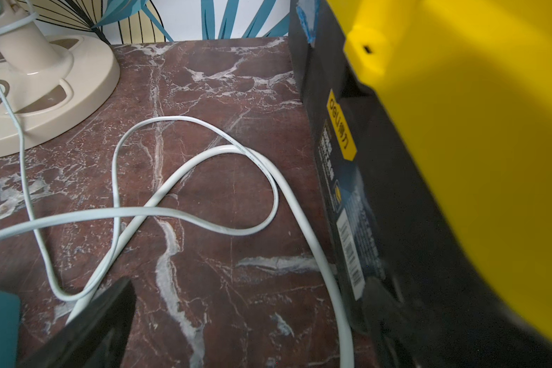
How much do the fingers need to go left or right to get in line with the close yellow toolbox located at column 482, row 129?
For the close yellow toolbox located at column 482, row 129: 5 cm to the right.
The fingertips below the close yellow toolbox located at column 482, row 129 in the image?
Yes.
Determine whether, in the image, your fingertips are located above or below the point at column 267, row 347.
The fingertips appear above the point at column 267, row 347 in the image.
